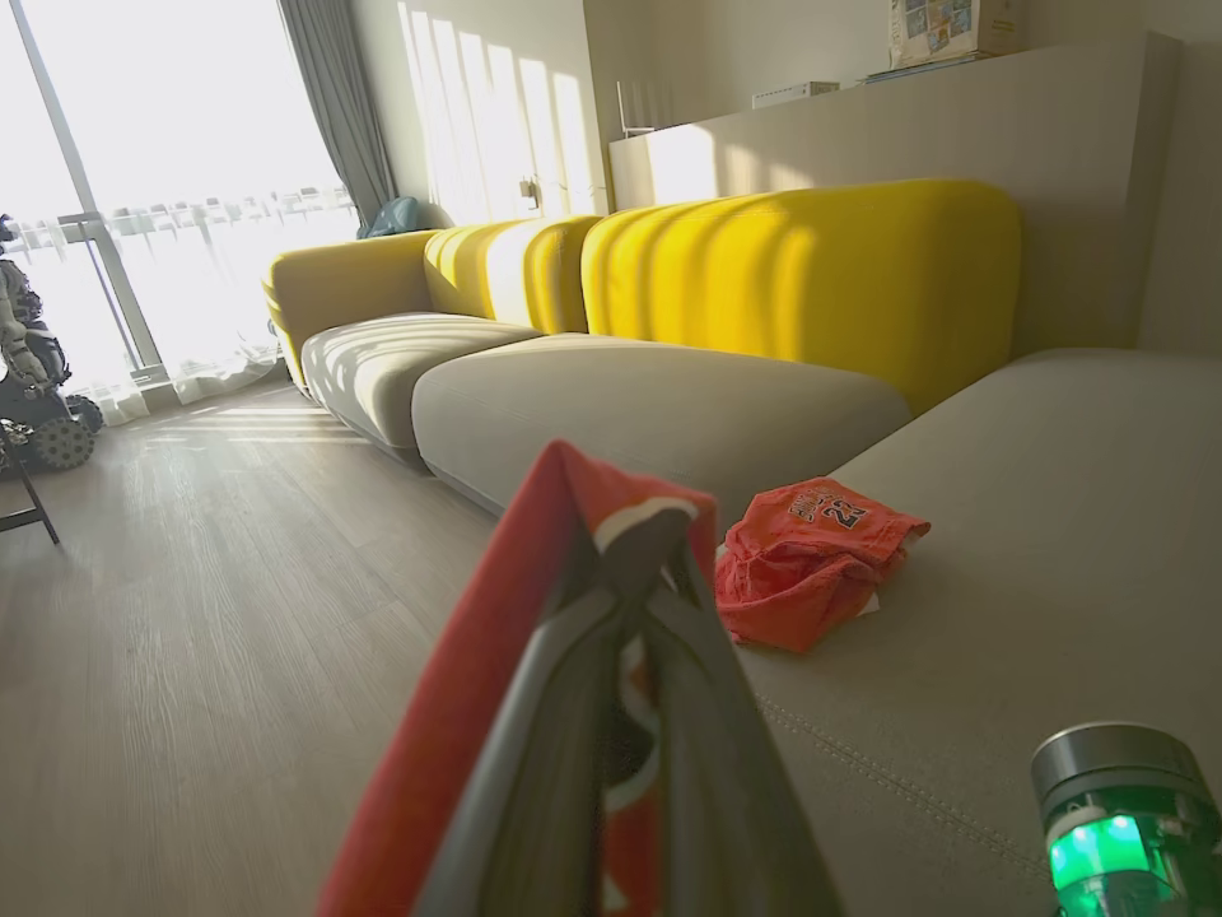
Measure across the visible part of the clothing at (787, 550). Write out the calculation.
True size ≈ 12.5 cm
Edge pixels: (742, 519), (867, 606)
Size in pixels = sqrt((867 - 742)^2 + (606 - 519)^2) = 152 px
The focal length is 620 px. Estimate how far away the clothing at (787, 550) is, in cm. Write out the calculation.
Depth = focal length * true size / size in pixels = 620 * 12.5 / 152 = 51.0 cm
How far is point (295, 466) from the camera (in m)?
2.098
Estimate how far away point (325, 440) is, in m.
2.321
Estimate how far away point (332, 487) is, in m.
1.906
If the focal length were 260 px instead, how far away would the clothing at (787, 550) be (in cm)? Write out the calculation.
Depth = focal length * true size / size in pixels = 260 * 12.5 / 152 = 21.4 cm
